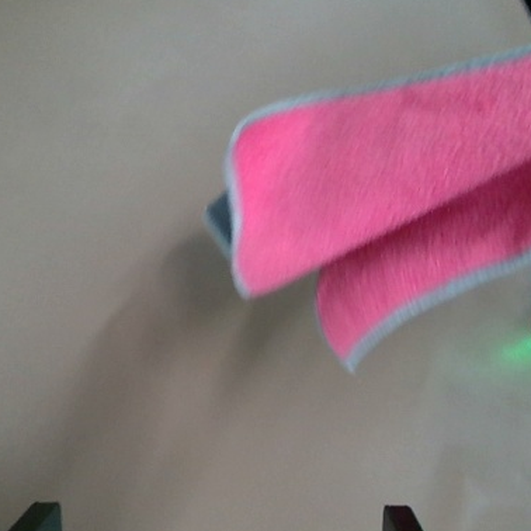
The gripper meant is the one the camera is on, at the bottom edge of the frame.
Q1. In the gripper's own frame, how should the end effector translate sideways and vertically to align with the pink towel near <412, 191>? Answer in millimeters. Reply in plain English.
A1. In the end effector's frame, pointing the fingers straight at the pink towel near <412, 191> calls for a shift of 84 mm to the right and 111 mm up.

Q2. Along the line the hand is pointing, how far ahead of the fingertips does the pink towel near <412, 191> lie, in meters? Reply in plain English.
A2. In the gripper's forward direction, the gap from the tips to the pink towel near <412, 191> measures 0.108 m.

